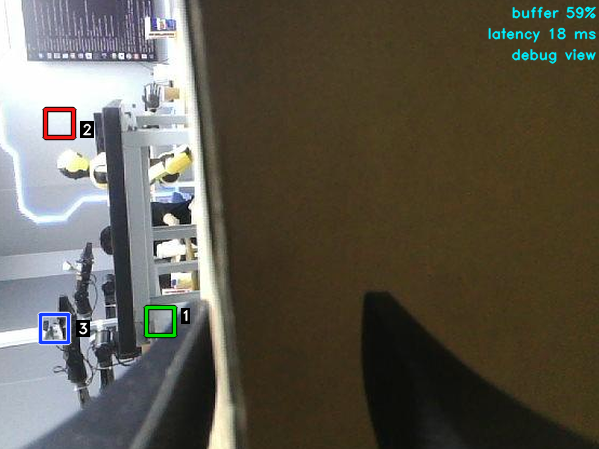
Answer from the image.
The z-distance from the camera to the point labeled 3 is 6 feet.
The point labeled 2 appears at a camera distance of 16 feet.
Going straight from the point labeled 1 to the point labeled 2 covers 12 feet.
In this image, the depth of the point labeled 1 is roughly 6 feet.
